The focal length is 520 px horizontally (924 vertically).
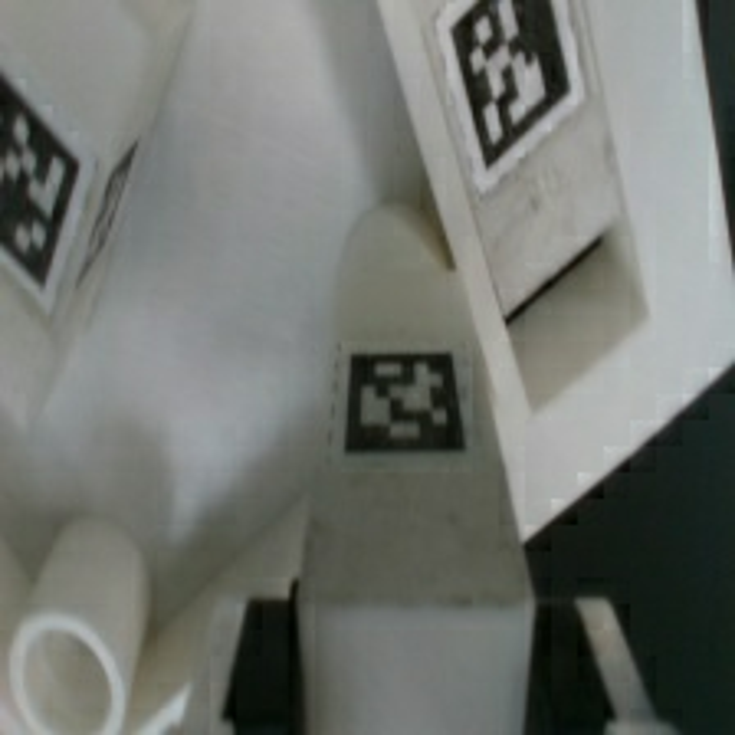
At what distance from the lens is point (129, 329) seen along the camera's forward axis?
0.157 metres

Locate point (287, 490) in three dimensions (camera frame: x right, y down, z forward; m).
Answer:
(-0.028, 0.024, 0.173)

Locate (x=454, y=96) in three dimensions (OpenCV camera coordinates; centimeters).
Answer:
(1.8, -3.3, 11.6)

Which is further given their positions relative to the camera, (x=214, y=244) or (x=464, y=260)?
(x=214, y=244)

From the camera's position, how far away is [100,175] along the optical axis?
0.381 ft

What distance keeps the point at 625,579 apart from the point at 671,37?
0.378 ft

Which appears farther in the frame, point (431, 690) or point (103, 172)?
point (103, 172)

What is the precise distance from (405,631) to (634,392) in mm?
97

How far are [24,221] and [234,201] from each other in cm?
5.0

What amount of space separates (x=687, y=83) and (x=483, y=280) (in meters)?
0.050

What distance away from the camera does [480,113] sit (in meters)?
0.117

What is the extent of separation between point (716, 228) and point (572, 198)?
0.119 ft

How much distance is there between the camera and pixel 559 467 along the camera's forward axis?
5.55 inches

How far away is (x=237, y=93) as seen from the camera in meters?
0.140

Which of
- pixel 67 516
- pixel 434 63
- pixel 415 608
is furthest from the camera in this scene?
pixel 67 516

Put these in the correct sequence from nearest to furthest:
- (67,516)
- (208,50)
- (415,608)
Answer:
(415,608), (208,50), (67,516)

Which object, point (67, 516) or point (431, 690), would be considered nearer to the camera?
point (431, 690)

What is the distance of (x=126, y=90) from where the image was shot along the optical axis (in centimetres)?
11.3

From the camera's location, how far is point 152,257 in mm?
151

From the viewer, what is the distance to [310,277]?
154mm

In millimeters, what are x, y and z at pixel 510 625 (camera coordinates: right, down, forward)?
(17, 19, 65)

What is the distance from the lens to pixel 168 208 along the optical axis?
0.485 feet

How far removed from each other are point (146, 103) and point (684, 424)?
0.560 feet
